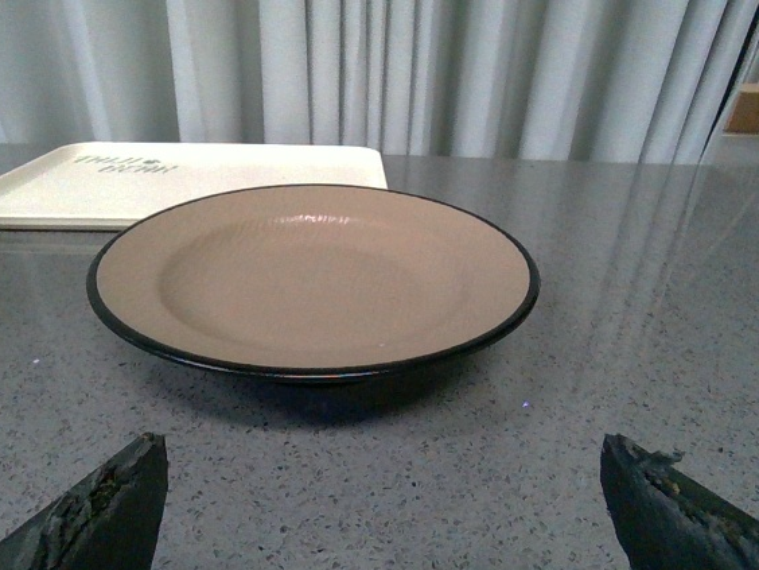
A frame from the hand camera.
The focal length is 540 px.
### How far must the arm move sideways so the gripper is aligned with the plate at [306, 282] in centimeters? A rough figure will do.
Left: 2 cm

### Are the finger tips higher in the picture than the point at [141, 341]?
No

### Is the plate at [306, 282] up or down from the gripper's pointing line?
Down

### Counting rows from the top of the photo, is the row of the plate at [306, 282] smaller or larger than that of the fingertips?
Smaller

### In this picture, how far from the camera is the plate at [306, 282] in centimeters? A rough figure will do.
Around 32 cm

